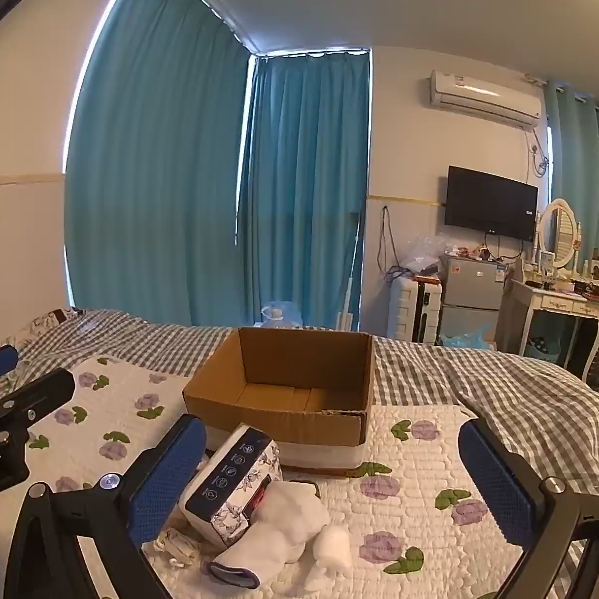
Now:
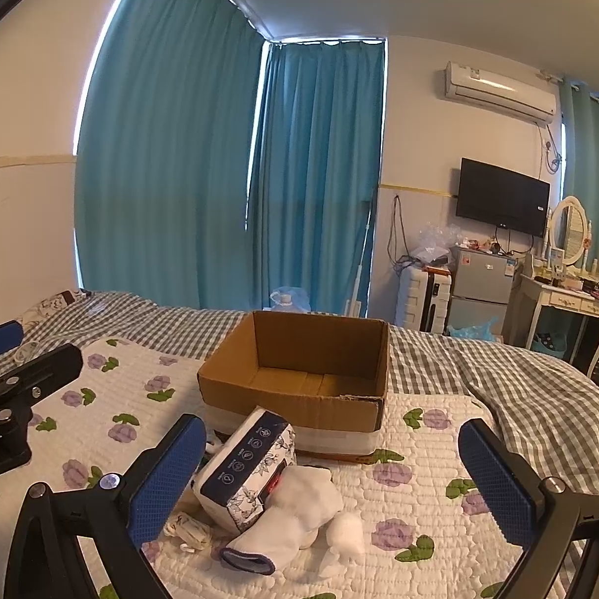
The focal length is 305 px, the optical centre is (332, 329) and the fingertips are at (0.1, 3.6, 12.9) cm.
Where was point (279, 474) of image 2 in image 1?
[263, 489]
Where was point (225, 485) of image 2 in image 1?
[209, 501]
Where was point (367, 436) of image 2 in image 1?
[353, 450]
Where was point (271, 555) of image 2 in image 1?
[256, 569]
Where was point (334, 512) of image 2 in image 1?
[320, 526]
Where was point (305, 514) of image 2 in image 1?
[290, 528]
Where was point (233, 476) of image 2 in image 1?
[217, 492]
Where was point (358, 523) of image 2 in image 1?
[345, 537]
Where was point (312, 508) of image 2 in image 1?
[296, 522]
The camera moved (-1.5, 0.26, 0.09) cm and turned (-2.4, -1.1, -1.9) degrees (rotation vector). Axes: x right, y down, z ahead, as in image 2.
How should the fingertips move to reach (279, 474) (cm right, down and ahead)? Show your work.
In image 1: (263, 489)
Lens distortion: too large to triangulate
Depth by eye: about 26.4 cm
Right of the camera: about -5.1 cm
Down from the camera: about 13.8 cm
From the fingertips = (right, down, depth) - fingertips = (-5.1, 13.8, 26.4) - (0.1, 3.6, 12.9) = (-5.2, 10.2, 13.5) cm
Between the fingers? no
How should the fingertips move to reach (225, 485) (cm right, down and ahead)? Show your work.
In image 1: (209, 501)
Lens distortion: too large to triangulate
Depth by eye: about 22.0 cm
Right of the camera: about -9.0 cm
Down from the camera: about 13.1 cm
From the fingertips = (right, down, depth) - fingertips = (-9.0, 13.1, 22.0) - (0.1, 3.6, 12.9) = (-9.1, 9.5, 9.1) cm
Between the fingers? no
